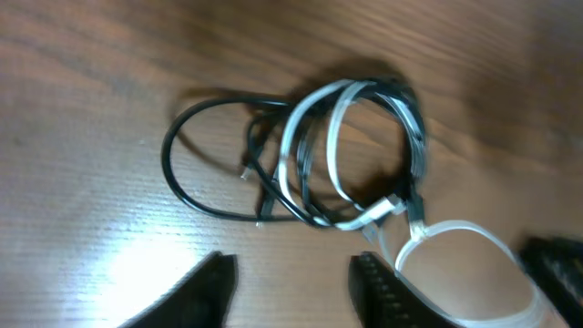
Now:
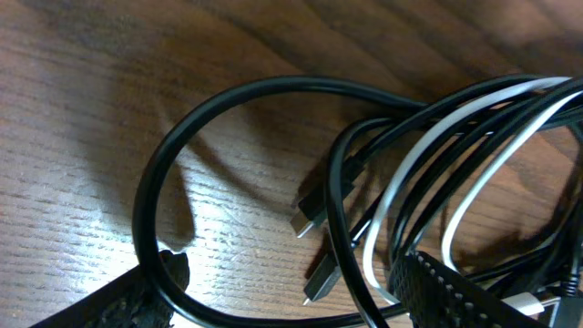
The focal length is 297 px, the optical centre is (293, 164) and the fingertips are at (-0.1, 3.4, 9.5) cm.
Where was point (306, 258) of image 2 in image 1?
[253, 199]
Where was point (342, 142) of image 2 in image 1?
[252, 128]
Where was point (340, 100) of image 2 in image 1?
[246, 105]
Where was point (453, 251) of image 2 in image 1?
[345, 187]
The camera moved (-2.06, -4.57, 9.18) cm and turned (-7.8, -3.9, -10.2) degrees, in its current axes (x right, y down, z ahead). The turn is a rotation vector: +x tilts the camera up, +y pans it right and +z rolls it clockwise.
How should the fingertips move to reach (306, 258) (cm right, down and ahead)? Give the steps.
Same point in image 1: (253, 199)
Lens distortion: small
Without the rotation = (253, 199) rotated by (7.8, 3.9, 10.2) degrees = (272, 153)
Disparity in y = 153 - 258 = -105 px
Pixels from centre = 153 - 164 = -11 px
Depth = (focal length * move down - pixels from centre * move ahead) / disparity = (297 * (-4.57) - (-11) * 9.18) / (-105) = (-1357.29 - (-100.98)) / (-105) = -1256.31 / (-105) = 12.0 cm
Right of the camera = (x - centre x) * depth / focal length = (306 - 293) * 12.0 / 297 = 0.5 cm
Down from the camera = (y - centre y) * depth / focal length = (258 - 164) * 12.0 / 297 = 3.8 cm
From the fingertips = (right, down, depth) - fingertips = (0.5, 3.8, 12.0) - (-0.1, 3.4, 9.5) = (0.6, 0.4, 2.5) cm
Between the fingers? no
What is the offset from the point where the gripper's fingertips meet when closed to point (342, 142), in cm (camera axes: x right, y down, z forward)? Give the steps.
Same point in image 1: (252, 128)
Lens distortion: small
Without the rotation = (252, 128) rotated by (7.8, 3.9, 10.2) degrees = (282, 81)
Disparity in y = 81 - 142 = -61 px
Pixels from centre = 81 - 164 = -83 px
Depth = (focal length * move down - pixels from centre * move ahead) / disparity = (297 * (-4.57) - (-83) * 9.18) / (-61) = (-1357.29 - (-761.94)) / (-61) = -595.35 / (-61) = 9.8 cm
Right of the camera = (x - centre x) * depth / focal length = (342 - 293) * 9.8 / 297 = 1.6 cm
Down from the camera = (y - centre y) * depth / focal length = (142 - 164) * 9.8 / 297 = -0.7 cm
From the fingertips = (right, down, depth) - fingertips = (1.6, -0.7, 9.8) - (-0.1, 3.4, 9.5) = (1.7, -4.1, 0.3) cm
Between the fingers? no
